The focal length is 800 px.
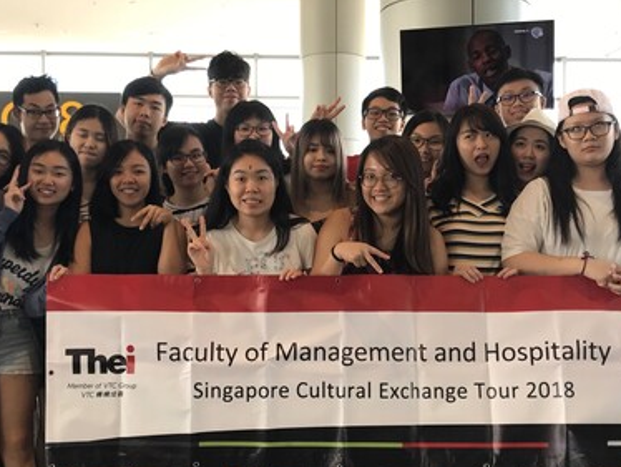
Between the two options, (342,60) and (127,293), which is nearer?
(127,293)

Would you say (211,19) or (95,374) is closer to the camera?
(95,374)

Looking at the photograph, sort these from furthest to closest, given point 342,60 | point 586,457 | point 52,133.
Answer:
point 342,60 → point 52,133 → point 586,457

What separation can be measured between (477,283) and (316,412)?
0.77 m

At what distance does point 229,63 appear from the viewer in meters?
4.41

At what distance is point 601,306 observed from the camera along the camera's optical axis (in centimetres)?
298

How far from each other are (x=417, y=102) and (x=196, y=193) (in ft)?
5.04

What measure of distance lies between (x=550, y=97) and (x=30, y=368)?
9.39 feet

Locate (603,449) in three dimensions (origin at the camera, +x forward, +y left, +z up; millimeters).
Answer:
(2951, -1079, -796)

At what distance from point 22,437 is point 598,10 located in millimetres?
15112

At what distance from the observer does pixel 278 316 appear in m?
3.00

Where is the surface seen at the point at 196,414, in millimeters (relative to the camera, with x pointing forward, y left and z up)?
(2977, 430, -684)

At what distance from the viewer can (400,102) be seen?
4.47 metres

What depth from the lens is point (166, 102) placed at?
4.10 m

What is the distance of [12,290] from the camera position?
120 inches

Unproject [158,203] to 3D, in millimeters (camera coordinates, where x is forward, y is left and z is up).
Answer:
(3326, 637, 125)

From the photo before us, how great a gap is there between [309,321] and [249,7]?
13090 millimetres

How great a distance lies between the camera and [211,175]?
374 cm

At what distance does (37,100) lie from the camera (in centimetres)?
383

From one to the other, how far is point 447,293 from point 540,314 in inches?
14.0

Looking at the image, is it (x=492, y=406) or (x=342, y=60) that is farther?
(x=342, y=60)

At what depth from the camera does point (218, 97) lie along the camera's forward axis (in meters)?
4.41

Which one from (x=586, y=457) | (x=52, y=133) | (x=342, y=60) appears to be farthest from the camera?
(x=342, y=60)
